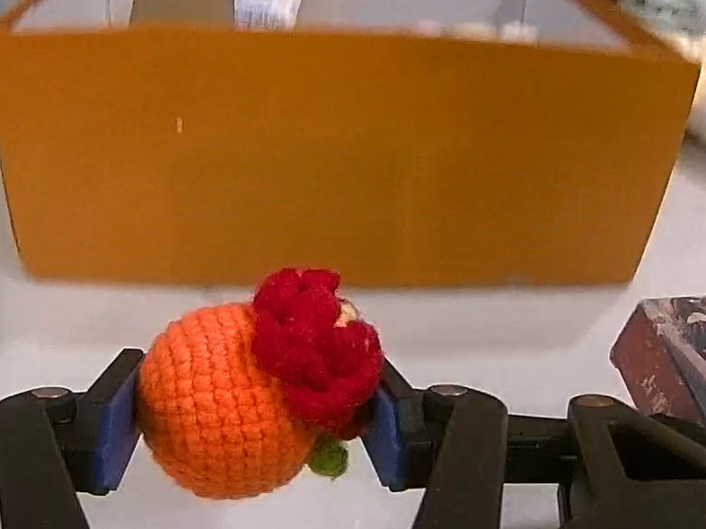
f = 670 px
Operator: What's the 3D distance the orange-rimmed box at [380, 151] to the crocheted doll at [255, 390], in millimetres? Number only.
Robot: 147
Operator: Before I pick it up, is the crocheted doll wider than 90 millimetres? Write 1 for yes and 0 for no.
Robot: 0
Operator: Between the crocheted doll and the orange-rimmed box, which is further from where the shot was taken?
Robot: orange-rimmed box
